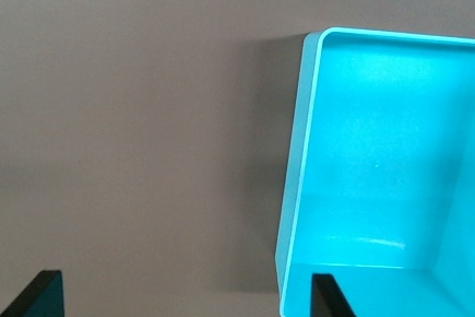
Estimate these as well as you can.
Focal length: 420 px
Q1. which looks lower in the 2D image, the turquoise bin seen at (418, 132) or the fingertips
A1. In the 2D image, the fingertips appear lower than the turquoise bin seen at (418, 132).

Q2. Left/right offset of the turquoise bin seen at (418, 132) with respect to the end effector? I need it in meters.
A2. The lateral move that lines the hand up with the turquoise bin is 0.260 metres to the right.

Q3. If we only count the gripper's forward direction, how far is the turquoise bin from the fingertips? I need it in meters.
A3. The turquoise bin lies ahead of the gripper tips, along the gripper axis, by 0.355 metres.

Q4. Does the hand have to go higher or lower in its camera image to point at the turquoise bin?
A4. Per the wrist feed, pointing the jaws at the turquoise bin needs a move up.

